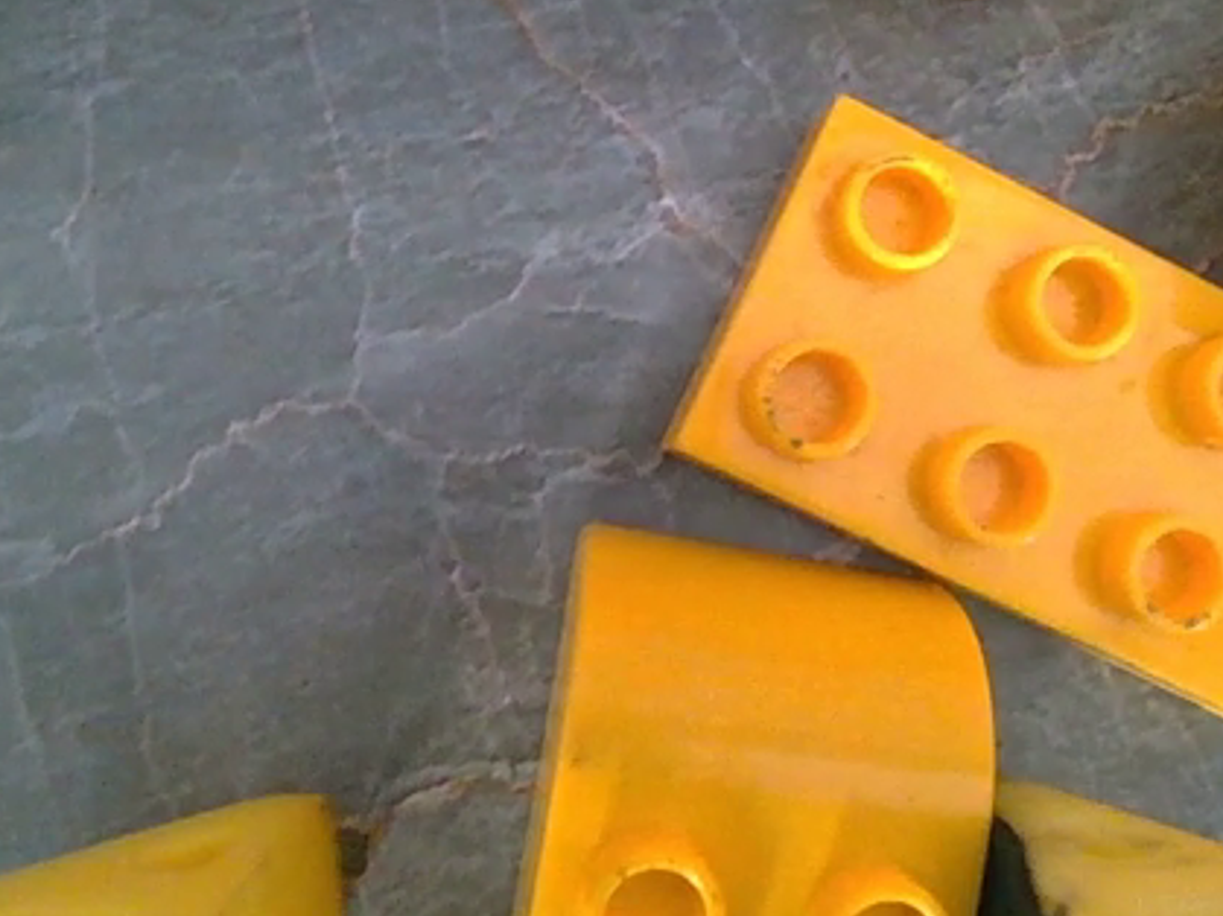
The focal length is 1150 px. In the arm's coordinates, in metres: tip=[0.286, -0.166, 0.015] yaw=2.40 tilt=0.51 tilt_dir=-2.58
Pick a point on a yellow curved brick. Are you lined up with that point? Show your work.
Yellow curved brick: at (742, 771)
Where the gripper would land: (639, 847)
Offset right in the image ≈ 0.005 m
Offset up in the image ≈ 0.010 m
Image right, in the arm's axes = (cos(yaw), sin(yaw)) = (cos(2.40), sin(2.40)) = (-0.737, 0.675)
Image up, in the arm's axes = (-sin(yaw), cos(yaw)) = (-0.675, -0.737)
Move = offset right × image right + offset up × image up = 0.005 × (-0.737, 0.675) + 0.010 × (-0.675, -0.737) = (-0.010, -0.004) m
Target = tip + move = (0.286, -0.166) + (-0.010, -0.004) = (0.276, -0.170) m
Length of the move = √((-0.010)² + (-0.004)²) = 0.011 m
Lined up (within 0.02 m)? 0.011 < 0.02, so yes
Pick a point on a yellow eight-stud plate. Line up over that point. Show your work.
Yellow eight-stud plate: at (1075, 468)
Where the gripper would land: (639, 847)
Offset right in the image ≈ 0.035 m
Offset up in the image ≈ 0.030 m
Image right, in the arm's axes = (cos(yaw), sin(yaw)) = (cos(2.40), sin(2.40)) = (-0.737, 0.675)
Image up, in the arm's axes = (-sin(yaw), cos(yaw)) = (-0.675, -0.737)
Move = offset right × image right + offset up × image up = 0.035 × (-0.737, 0.675) + 0.030 × (-0.675, -0.737) = (-0.046, 0.002) m
Target = tip + move = (0.286, -0.166) + (-0.046, 0.002) = (0.240, -0.164) m
Length of the move = √((-0.046)² + 0.002²) = 0.046 m
Lined up before the move (within 0.02 m)? 0.046 ≥ 0.02, so no
